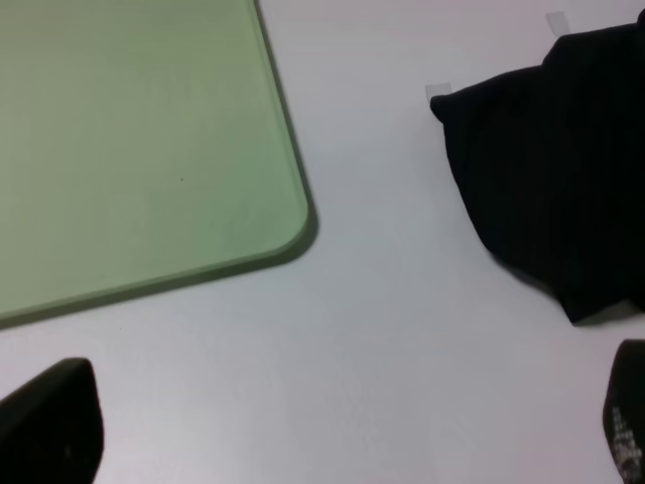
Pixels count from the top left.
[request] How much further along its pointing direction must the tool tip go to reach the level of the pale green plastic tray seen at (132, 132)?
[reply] 34.1 cm
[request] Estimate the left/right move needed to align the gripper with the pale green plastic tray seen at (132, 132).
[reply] left: 14.3 cm
